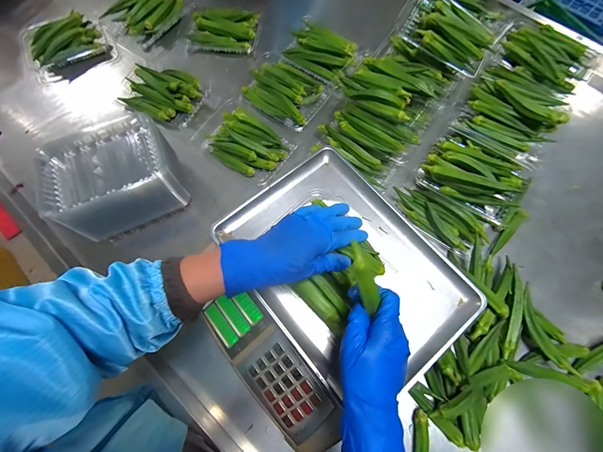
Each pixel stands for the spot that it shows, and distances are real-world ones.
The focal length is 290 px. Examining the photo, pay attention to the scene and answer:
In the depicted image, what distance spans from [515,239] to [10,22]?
4.601 ft

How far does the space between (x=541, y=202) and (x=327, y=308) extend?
517 millimetres

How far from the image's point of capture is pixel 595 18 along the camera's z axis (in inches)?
63.15

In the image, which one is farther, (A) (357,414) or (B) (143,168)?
(B) (143,168)

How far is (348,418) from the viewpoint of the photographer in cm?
27.3

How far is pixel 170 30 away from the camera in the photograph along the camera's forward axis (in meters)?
0.723

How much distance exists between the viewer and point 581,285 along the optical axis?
517mm

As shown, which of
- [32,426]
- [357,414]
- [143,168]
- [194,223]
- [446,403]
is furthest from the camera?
[194,223]

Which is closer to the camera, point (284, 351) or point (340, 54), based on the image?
point (284, 351)

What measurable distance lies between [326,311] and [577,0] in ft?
7.940

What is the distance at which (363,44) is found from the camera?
88.7 centimetres

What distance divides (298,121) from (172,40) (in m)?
0.409

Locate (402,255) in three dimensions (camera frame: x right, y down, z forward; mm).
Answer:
(152, 45, 432)

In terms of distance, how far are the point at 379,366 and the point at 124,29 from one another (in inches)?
37.14

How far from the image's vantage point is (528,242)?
0.553 m

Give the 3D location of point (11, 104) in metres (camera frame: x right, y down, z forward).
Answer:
(-0.701, -0.292, 0.691)

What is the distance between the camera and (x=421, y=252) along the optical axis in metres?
0.436

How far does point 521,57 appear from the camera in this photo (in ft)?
2.000

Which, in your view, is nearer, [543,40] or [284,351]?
[284,351]

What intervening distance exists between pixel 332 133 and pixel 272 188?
0.205m

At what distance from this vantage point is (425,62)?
59.8 cm

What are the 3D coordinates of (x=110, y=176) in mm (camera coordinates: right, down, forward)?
(-324, -84, 484)

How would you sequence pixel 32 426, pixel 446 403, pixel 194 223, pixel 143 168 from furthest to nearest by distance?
1. pixel 194 223
2. pixel 143 168
3. pixel 446 403
4. pixel 32 426
